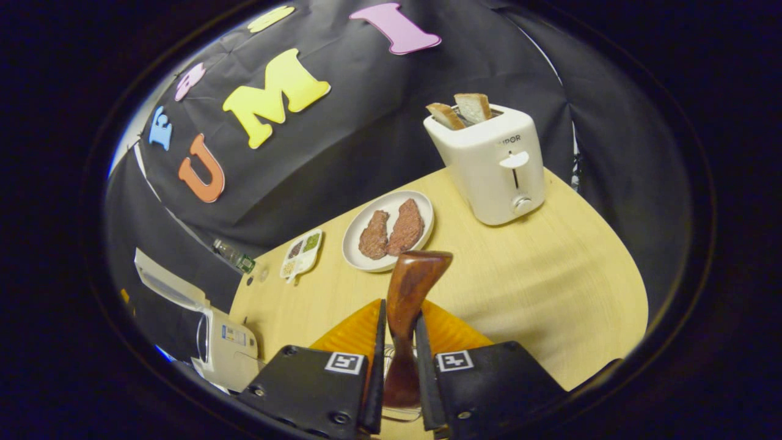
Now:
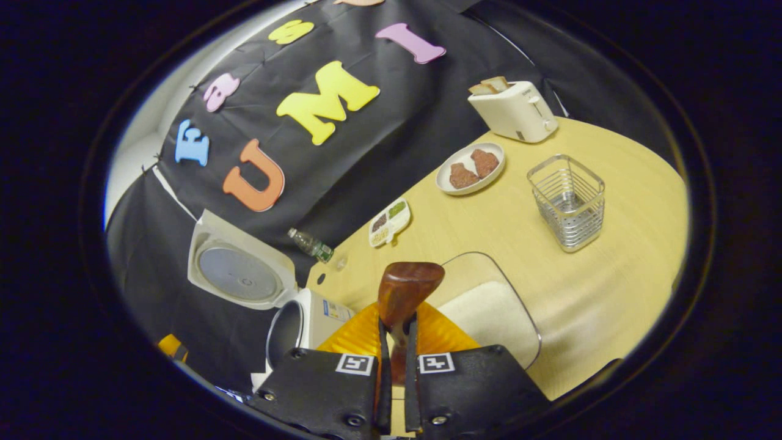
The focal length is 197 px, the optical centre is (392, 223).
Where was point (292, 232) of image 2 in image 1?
[217, 243]
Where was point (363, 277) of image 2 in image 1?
[270, 301]
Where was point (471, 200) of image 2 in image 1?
[364, 275]
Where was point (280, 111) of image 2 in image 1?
[225, 106]
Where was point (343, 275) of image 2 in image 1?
[261, 289]
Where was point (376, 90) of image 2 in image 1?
[326, 87]
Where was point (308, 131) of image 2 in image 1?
[246, 131]
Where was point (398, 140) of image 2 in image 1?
[336, 154]
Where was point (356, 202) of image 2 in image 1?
[288, 213]
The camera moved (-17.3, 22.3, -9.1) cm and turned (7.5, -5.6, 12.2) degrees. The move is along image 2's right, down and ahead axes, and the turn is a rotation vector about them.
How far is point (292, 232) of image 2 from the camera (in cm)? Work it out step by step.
Same point in image 1: (217, 243)
Lens distortion: too large to triangulate
Depth by eye: about 56.0 cm
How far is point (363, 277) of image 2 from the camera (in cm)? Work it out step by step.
Same point in image 1: (270, 301)
Lens distortion: too large to triangulate
Depth by eye: about 52.6 cm
